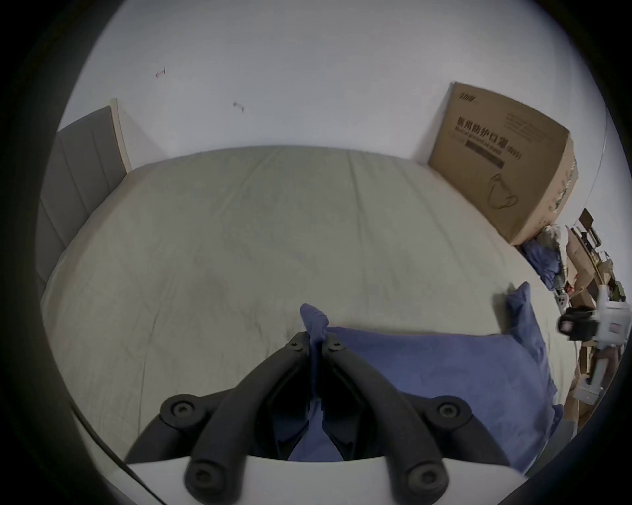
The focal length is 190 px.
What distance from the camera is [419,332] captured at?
8.26 inches

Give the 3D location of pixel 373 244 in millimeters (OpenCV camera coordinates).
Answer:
(98, -14, 311)

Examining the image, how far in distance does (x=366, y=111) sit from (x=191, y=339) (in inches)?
35.16

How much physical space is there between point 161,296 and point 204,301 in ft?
0.24

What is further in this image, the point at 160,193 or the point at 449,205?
the point at 449,205

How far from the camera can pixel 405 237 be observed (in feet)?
1.10

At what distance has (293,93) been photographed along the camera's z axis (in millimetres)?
528

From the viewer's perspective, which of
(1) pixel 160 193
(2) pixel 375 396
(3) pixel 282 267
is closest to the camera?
(2) pixel 375 396

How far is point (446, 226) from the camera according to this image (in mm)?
394

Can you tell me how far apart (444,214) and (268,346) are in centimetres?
52.3

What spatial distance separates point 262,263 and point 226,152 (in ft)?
1.85

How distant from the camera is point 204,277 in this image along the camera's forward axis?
0.758 feet

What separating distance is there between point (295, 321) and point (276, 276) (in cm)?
6.9

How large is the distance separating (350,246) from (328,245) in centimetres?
3.7

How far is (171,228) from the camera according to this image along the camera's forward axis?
28.8 centimetres

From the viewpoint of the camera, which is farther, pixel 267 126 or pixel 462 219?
pixel 267 126

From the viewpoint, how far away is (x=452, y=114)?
21.93 inches

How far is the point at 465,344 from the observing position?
190mm

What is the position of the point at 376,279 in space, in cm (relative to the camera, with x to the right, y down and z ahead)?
(8.7, 3.8, 26.3)

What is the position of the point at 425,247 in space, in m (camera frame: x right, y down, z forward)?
(0.212, -0.011, 0.324)

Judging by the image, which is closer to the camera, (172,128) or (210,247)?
(210,247)

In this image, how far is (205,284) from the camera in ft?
0.74

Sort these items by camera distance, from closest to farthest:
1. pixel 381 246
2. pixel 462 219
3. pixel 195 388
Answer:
pixel 195 388 → pixel 381 246 → pixel 462 219
